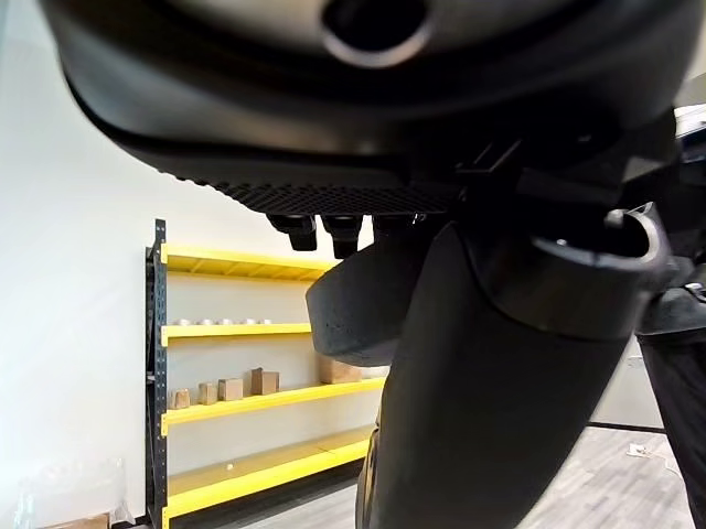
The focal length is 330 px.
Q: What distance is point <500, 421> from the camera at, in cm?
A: The range from the camera to point <500, 421> is 7.6 centimetres.
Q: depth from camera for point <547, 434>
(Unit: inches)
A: The camera is separated from point <547, 434> by 3.0 inches.
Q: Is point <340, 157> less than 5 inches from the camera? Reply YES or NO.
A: YES
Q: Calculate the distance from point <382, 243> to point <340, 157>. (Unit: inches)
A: Straight-line distance, point <382, 243> to point <340, 157>: 1.8 inches.
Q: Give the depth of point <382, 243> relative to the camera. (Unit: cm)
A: From the viewpoint of this photo, point <382, 243> is 10.4 centimetres away.
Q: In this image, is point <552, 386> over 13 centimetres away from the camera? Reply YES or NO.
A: NO
